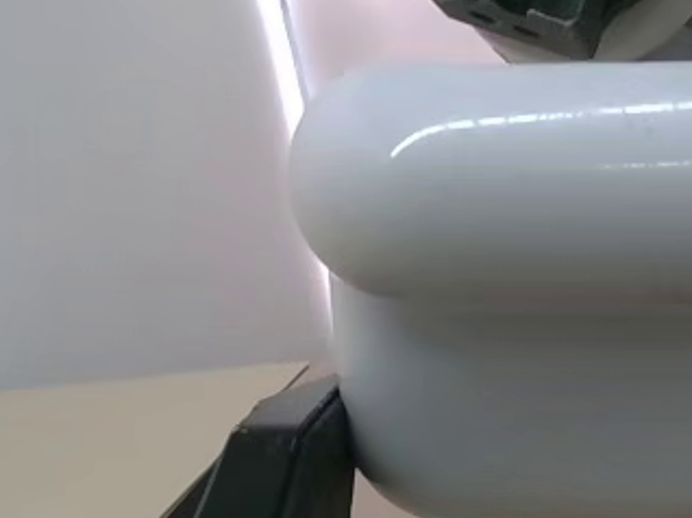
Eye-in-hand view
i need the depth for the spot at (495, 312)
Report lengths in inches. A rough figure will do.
3
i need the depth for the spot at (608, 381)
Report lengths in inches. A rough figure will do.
3
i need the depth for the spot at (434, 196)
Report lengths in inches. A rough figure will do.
3
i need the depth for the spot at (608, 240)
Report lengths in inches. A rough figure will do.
3
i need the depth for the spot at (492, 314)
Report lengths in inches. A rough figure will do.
3
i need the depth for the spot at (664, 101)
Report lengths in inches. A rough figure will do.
3
